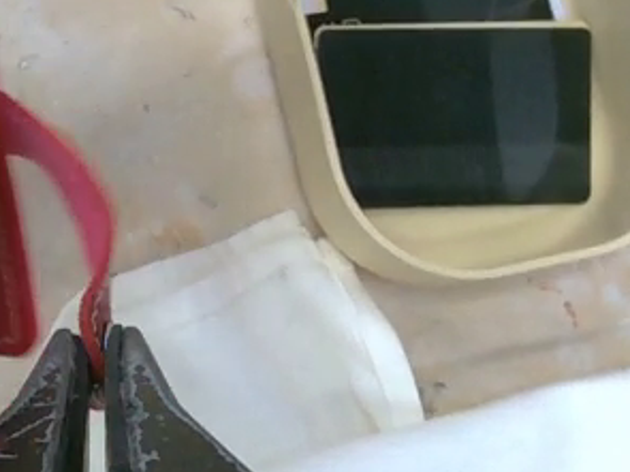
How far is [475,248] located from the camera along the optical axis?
29.6 centimetres

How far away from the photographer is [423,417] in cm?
26.6

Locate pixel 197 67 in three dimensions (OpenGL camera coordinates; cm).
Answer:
(-3.7, 5.3, -28.9)

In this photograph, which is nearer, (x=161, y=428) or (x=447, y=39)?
(x=161, y=428)

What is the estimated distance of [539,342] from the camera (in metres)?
0.302

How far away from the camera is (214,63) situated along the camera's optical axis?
290 millimetres

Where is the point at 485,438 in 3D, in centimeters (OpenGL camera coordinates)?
(4.3, -5.3, -25.6)

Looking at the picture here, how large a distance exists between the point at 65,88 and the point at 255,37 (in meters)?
0.063

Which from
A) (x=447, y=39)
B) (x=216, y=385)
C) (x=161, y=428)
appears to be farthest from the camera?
(x=447, y=39)

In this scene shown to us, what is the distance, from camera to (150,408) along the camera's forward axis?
0.106m

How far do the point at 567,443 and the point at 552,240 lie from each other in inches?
2.55

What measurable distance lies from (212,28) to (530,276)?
125 mm

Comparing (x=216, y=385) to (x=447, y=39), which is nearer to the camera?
(x=216, y=385)

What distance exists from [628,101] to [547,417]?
9.7 centimetres

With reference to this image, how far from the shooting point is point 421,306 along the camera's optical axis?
295mm

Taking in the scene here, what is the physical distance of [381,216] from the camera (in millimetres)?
291

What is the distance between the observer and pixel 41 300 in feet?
0.876

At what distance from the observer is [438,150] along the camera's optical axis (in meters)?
0.291

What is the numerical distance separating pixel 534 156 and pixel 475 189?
21mm

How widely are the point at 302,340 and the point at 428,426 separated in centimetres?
4.6

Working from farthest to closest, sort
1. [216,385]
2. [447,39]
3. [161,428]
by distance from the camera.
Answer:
[447,39] > [216,385] > [161,428]

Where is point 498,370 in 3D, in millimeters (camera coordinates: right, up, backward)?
(54, -41, -297)
